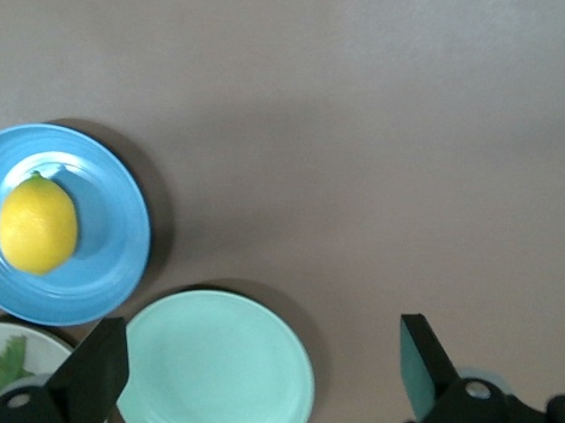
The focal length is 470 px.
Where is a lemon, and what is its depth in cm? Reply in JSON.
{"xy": [37, 224], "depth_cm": 39.3}
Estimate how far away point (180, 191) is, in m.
0.445
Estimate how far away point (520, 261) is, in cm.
43.6
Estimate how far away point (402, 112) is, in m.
0.418
